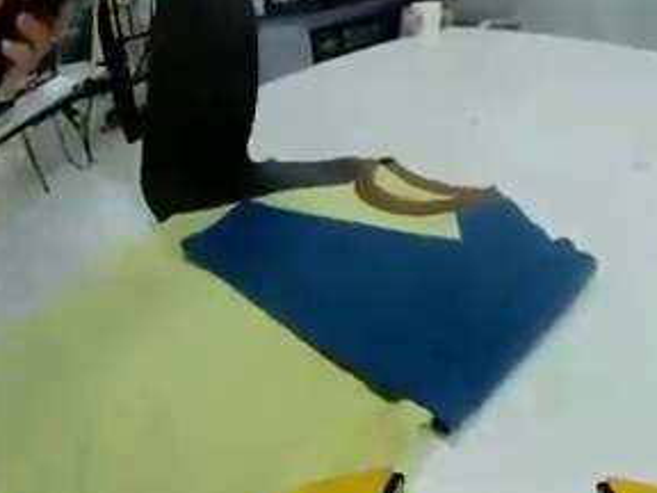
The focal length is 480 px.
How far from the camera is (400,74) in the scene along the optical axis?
0.762m

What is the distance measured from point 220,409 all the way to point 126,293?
171 millimetres

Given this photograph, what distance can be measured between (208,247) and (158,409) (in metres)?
0.159

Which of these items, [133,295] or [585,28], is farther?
[585,28]

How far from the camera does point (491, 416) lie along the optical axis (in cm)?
21.0

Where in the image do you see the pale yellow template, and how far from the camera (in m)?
(167, 418), 0.260 m

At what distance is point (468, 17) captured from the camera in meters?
2.264

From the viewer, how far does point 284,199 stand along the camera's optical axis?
0.441 metres

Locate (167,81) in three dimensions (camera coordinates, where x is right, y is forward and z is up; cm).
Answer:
(-14.3, 37.4, 13.3)

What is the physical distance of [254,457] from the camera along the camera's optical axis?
225 millimetres

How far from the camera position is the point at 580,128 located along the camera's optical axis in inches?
18.21

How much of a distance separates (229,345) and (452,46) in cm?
82.2

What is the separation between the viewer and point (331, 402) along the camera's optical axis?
0.794ft

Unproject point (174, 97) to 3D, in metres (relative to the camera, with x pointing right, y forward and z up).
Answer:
(-0.137, 0.383, 0.122)

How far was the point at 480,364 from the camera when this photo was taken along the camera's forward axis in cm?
23.2

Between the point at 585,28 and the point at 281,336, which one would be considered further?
the point at 585,28

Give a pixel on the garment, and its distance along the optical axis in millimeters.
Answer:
(395,281), 307 millimeters

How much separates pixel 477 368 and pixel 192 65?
320 millimetres

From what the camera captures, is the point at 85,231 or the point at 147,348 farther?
the point at 85,231
